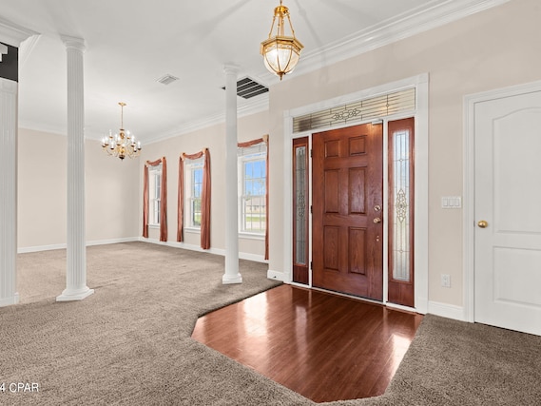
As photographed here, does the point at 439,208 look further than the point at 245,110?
No

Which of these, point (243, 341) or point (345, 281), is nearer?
point (243, 341)

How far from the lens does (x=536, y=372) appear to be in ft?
6.29

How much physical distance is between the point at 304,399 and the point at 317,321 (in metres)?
1.17

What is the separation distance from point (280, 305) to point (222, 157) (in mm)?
4015

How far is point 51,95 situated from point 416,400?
21.7 ft

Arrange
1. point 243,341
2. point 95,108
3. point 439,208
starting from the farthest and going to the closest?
point 95,108 → point 439,208 → point 243,341

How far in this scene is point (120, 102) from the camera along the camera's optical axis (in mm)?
5506

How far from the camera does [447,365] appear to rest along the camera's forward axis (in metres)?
2.01

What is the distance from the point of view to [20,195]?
258 inches

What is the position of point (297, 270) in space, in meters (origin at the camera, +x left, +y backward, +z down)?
(-0.38, -4.09, 0.96)

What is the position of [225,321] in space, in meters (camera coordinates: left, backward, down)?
(0.44, -2.85, 1.17)

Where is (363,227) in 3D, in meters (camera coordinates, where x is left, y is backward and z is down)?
(-1.12, -3.42, 0.30)

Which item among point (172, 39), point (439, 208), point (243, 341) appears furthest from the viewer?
point (172, 39)

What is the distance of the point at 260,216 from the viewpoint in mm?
6055

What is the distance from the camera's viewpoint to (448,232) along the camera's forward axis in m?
2.85

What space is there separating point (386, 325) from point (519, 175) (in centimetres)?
181

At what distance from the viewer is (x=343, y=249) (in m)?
3.60

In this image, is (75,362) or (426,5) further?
(426,5)

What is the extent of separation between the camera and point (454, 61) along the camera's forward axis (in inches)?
111

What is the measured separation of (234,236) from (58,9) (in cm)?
319

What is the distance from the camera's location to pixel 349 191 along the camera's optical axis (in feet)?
11.6

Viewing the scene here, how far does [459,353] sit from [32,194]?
8.48 meters
